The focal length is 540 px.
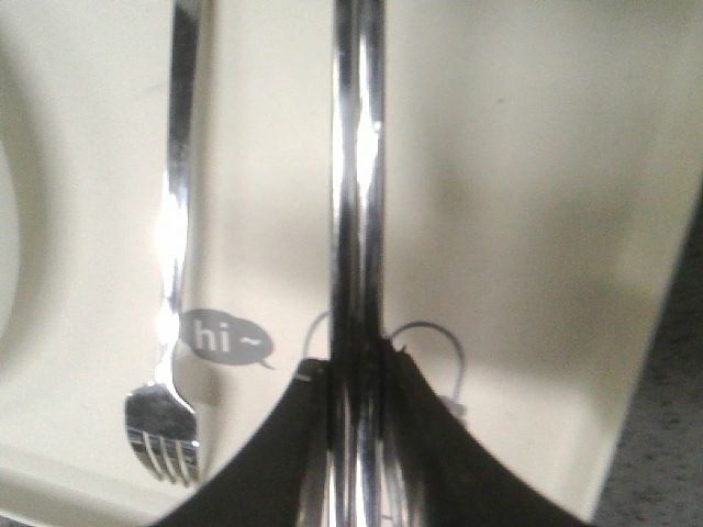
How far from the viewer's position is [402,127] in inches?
5.62

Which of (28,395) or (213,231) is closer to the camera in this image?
(213,231)

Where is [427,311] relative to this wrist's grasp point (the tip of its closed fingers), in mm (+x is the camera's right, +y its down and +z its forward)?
(20, -15, 38)

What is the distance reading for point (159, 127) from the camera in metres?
0.155

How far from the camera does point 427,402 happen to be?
91 millimetres

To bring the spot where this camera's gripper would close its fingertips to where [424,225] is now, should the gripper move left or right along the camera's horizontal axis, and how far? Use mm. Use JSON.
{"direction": "right", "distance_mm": 18}

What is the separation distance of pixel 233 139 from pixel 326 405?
0.085m

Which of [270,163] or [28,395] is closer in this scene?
[270,163]

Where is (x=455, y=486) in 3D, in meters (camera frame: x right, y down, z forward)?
(0.013, 0.030, 0.068)

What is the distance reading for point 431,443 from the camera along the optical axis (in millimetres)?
79

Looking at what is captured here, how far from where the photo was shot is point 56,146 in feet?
0.532

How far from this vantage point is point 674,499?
15.6 cm

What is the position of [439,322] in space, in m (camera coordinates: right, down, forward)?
(0.026, 0.020, 0.155)

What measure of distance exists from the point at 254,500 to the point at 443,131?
10.3 centimetres

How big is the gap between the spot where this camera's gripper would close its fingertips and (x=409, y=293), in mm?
45

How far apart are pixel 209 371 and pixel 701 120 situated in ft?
0.498

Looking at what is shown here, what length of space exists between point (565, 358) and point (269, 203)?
0.093 meters

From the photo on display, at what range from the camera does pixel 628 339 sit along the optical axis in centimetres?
14.5

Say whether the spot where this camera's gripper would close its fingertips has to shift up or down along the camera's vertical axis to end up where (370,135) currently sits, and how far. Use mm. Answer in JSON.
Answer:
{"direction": "up", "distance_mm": 55}

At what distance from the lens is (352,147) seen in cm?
10.9

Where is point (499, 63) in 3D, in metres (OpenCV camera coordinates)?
(0.037, -0.046, 0.134)

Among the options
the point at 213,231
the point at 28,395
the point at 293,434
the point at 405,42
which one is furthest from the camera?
the point at 28,395

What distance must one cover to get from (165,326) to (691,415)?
155mm

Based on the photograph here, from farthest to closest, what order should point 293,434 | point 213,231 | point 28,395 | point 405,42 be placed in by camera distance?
point 28,395 → point 213,231 → point 405,42 → point 293,434

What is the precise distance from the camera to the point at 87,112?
158 mm

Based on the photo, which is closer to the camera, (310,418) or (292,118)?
(310,418)

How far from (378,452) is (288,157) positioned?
0.268 ft
